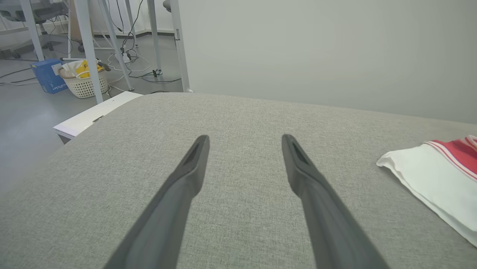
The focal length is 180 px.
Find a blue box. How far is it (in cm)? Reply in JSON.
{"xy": [46, 75], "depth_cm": 114.1}
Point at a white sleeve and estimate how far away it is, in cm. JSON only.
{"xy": [425, 175], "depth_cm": 22.6}
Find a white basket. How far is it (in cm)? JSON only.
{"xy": [84, 82], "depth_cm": 111.9}
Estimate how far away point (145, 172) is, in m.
0.233
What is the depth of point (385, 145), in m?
0.276
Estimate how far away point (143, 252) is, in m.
0.052
